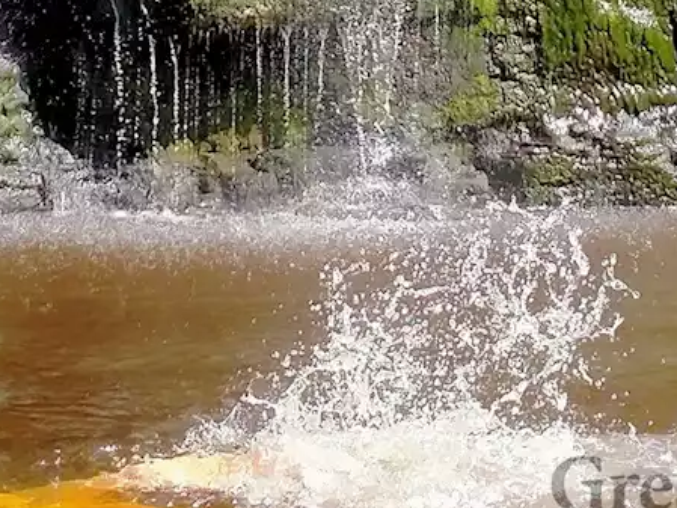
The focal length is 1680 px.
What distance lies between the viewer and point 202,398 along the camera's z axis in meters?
5.57

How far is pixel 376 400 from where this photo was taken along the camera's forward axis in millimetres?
5581

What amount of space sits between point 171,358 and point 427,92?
4275mm

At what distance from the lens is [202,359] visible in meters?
6.10

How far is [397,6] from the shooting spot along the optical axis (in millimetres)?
9957

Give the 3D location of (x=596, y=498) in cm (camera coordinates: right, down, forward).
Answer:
(67, 63, 441)

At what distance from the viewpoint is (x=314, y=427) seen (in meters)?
5.21

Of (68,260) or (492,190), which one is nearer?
(68,260)

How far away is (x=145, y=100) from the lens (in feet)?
32.4

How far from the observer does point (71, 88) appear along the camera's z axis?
392 inches

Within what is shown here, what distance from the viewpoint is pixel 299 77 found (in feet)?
32.5

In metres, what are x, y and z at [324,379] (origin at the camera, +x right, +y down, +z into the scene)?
(-0.05, 0.43, 5.76)

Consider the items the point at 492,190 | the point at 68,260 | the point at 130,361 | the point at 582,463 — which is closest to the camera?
the point at 582,463

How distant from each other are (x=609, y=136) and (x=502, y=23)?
3.03 ft

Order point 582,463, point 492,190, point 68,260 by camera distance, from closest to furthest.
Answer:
point 582,463 < point 68,260 < point 492,190

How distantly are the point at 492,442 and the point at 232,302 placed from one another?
2368mm

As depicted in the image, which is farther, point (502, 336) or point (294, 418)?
point (502, 336)

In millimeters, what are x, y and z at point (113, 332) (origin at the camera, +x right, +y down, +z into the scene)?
(-880, 307, 6558)

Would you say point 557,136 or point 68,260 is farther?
point 557,136

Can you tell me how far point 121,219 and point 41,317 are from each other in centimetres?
265

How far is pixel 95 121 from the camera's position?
994cm

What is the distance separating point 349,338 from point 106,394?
1100mm

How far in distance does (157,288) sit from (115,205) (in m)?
2.45
